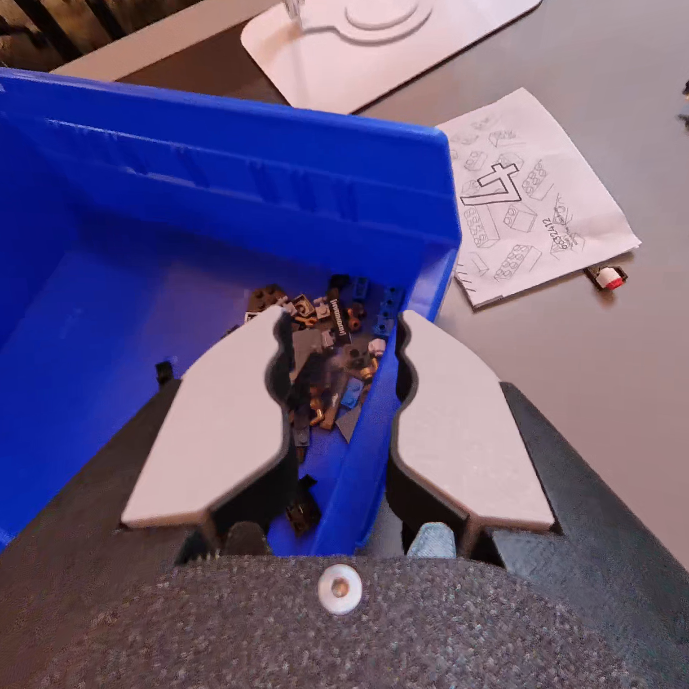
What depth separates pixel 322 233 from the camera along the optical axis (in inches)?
8.03

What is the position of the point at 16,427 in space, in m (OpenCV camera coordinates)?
(-0.211, 0.053, 0.235)

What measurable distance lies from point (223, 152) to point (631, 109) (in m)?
0.26

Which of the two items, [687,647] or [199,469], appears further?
[199,469]

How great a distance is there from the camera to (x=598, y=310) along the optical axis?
198mm

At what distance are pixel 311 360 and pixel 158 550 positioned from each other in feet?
0.52

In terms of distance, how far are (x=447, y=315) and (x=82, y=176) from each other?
265 mm

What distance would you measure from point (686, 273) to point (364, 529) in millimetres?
217

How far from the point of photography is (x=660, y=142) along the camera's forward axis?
22.5 centimetres

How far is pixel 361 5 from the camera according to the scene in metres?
0.30

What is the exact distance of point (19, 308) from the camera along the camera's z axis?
0.26 m

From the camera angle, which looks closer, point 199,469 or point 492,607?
point 492,607

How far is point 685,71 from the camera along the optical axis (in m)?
0.24

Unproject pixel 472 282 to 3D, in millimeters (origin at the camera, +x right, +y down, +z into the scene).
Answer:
(75, -37, 213)

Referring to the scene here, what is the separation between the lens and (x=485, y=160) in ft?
0.77

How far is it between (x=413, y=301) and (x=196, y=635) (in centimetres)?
14.1

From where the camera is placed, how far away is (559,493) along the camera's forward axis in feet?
0.22

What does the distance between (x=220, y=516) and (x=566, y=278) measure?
8.59 inches

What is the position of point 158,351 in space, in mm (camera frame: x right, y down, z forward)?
(-121, 4, 237)

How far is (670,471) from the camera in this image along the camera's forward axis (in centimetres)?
16.8
